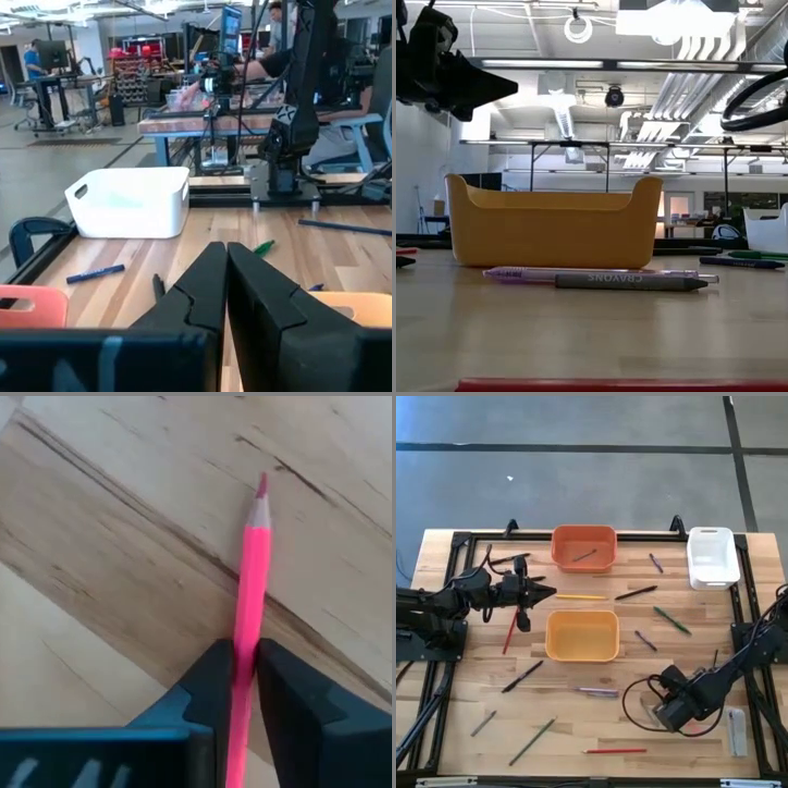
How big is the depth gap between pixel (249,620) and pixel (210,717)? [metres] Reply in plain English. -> Something like 0.040 meters.
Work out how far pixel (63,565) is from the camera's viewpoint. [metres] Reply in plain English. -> Looks like 0.106 meters.
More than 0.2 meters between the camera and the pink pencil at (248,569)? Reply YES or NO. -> NO
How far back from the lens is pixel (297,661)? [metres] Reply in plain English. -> Estimated at 0.086 meters.
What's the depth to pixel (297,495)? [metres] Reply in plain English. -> It's about 0.098 meters away.
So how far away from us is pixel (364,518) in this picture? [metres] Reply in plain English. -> The depth is 0.098 meters.
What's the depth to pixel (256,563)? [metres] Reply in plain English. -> Approximately 0.098 meters.
